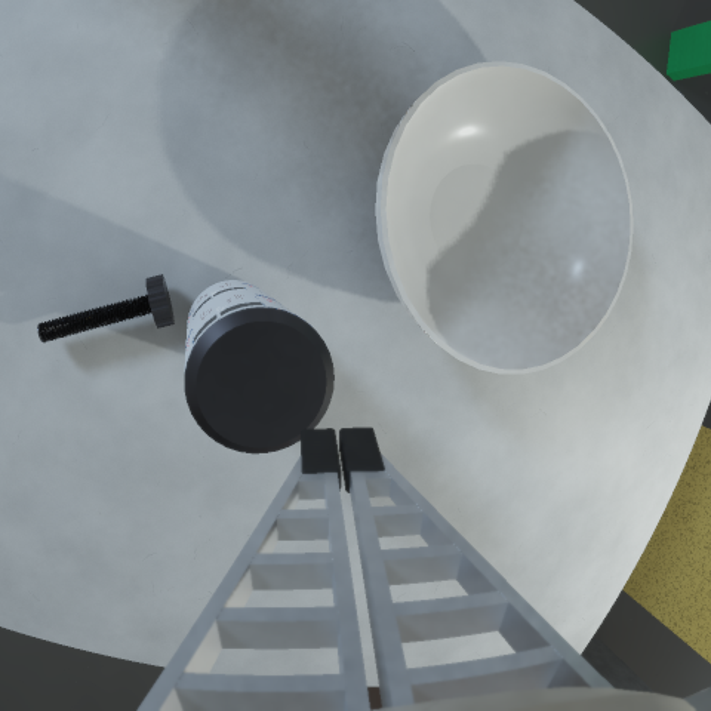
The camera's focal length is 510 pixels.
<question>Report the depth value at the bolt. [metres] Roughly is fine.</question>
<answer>roughly 0.27 metres</answer>
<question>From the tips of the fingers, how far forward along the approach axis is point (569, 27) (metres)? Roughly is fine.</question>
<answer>roughly 0.25 metres</answer>
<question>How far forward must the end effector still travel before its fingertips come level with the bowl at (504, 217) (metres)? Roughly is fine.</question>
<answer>roughly 0.21 metres</answer>
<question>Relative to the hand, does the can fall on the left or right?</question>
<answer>left</answer>
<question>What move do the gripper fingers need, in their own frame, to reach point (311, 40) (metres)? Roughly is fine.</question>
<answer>left by 0.00 metres / up by 0.15 metres / forward by 0.20 metres</answer>
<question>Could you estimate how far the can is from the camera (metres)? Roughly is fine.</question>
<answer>roughly 0.17 metres</answer>
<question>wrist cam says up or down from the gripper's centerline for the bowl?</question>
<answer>up</answer>
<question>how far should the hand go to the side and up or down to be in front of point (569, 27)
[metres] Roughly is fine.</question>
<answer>right by 0.20 metres / up by 0.20 metres</answer>
